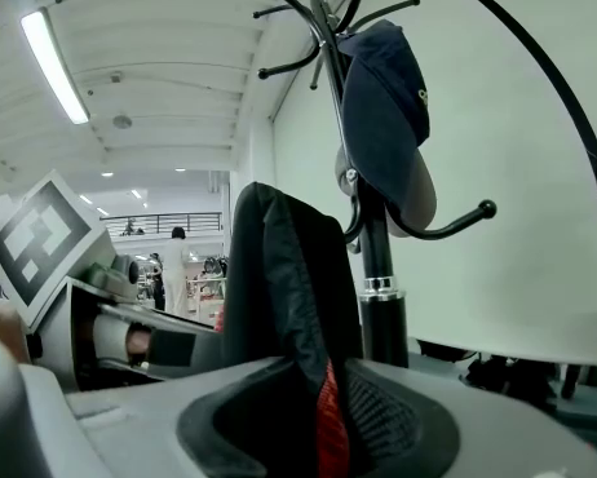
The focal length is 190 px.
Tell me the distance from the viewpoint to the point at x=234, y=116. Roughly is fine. 2.2 meters
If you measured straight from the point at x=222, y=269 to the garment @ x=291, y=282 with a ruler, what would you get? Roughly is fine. 3.4 meters
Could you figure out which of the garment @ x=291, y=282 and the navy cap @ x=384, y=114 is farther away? the navy cap
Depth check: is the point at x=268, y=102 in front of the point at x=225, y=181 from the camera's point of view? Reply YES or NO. YES
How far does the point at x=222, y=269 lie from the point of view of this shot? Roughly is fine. 3.2 meters
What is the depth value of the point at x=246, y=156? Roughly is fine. 2.1 meters
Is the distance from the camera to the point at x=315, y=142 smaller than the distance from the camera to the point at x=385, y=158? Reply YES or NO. NO
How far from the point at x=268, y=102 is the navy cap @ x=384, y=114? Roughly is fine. 2.0 meters
